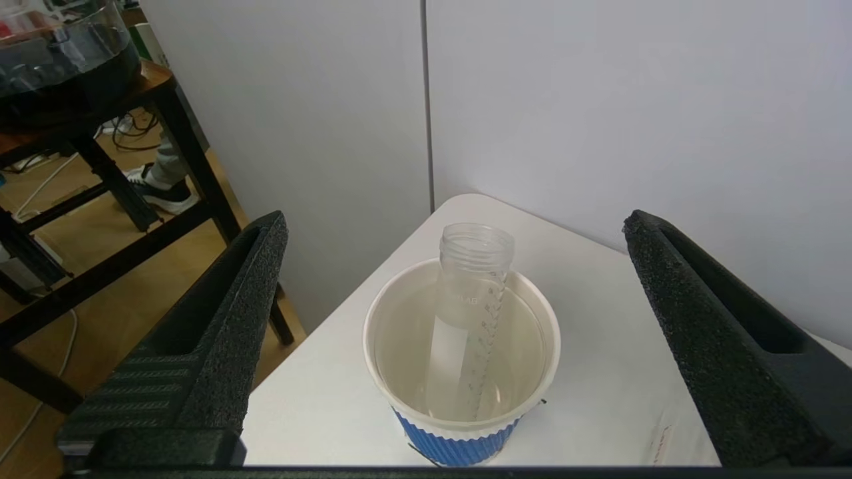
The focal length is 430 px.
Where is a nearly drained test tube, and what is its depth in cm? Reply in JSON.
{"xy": [474, 315], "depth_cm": 20.4}
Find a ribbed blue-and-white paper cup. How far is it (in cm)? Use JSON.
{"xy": [456, 443], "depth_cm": 17.7}
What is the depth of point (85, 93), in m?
0.518
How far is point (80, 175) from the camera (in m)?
1.770
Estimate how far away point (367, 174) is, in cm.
47.5
